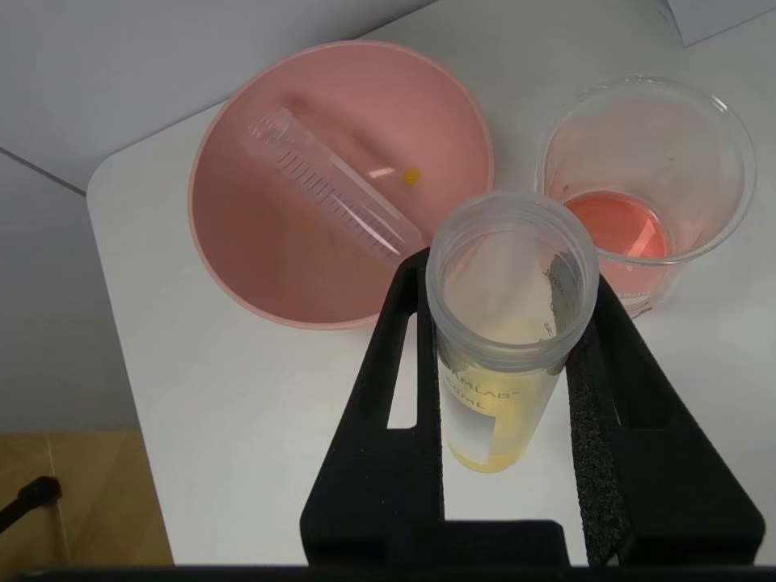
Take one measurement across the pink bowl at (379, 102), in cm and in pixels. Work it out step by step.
Physical size ≈ 14.7 cm
Opposite edges: (228, 294), (431, 61)
Size in pixels = sqrt((431 - 228)^2 + (294 - 61)^2) = 309 px
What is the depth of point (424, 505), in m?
0.068
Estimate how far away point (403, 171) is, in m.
0.314
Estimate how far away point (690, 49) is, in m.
0.322
